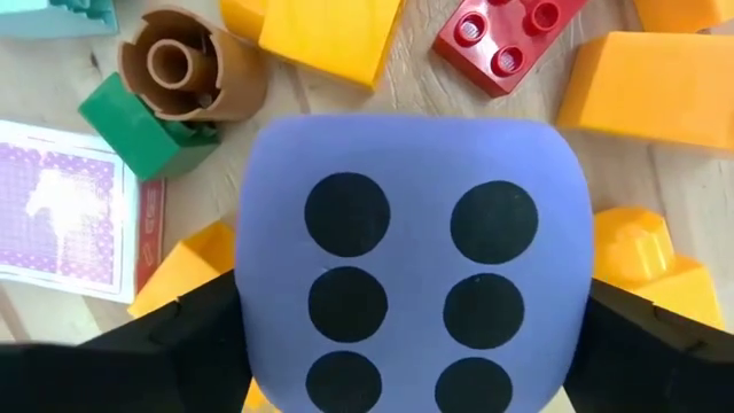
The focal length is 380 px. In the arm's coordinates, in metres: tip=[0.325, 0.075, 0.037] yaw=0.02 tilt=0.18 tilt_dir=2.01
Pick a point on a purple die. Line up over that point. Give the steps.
Purple die: at (414, 242)
Going straight down, the gripper lands at: (404, 272)
Error right in the image ≈ 0.000 m
Error up in the image ≈ 0.018 m
Image right, in the arm's axes = (cos(yaw), sin(yaw)) = (cos(0.02), sin(0.02)) = (1.000, 0.020)
Image up, in the arm's axes = (-sin(yaw), cos(yaw)) = (-0.020, 1.000)
Move = error right · image right + error up · image up = 0.000 · (1.000, 0.020) + 0.018 · (-0.020, 1.000) = (0.000, 0.018) m
Target = tip + move = (0.325, 0.075) + (0.000, 0.018) = (0.325, 0.093) m
Length of the move = √(0.000² + 0.018²) = 0.018 m
Lined up to begin with (within 0.02 m)? 0.018 < 0.02, so yes
